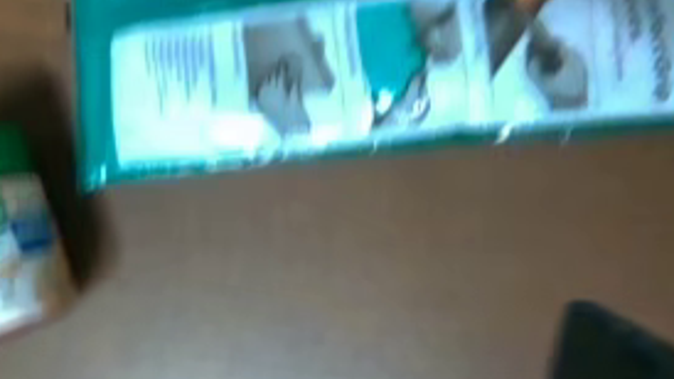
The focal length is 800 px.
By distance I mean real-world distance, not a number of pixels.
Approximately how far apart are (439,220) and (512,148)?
0.041 m

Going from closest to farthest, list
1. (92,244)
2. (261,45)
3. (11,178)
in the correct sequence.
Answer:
1. (11,178)
2. (261,45)
3. (92,244)

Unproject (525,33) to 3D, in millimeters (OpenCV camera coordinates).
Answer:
(71, -61, 326)

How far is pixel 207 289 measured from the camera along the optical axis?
354 mm

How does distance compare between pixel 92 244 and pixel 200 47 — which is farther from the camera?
pixel 92 244

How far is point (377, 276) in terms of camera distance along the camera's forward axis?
34.8 centimetres

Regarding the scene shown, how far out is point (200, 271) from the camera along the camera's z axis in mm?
354

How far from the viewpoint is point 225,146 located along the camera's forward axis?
1.105ft

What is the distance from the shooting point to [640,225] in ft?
1.118

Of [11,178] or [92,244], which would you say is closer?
[11,178]

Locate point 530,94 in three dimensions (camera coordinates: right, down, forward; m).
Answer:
(0.072, -0.037, 0.327)

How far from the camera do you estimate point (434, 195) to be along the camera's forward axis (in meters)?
0.347

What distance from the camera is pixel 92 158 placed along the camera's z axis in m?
0.345

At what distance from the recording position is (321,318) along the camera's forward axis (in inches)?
13.77

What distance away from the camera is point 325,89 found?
0.331 metres

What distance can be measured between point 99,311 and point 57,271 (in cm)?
4.4

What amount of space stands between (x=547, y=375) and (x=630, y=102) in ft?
0.358

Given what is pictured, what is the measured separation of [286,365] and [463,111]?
0.419 feet

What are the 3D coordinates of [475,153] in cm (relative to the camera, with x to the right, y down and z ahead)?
(5.4, -1.6, 34.6)

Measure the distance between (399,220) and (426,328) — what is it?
4.4 cm

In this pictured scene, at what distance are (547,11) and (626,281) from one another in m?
0.107

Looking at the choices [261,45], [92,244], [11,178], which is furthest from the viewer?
[92,244]

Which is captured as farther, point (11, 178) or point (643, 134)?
point (643, 134)
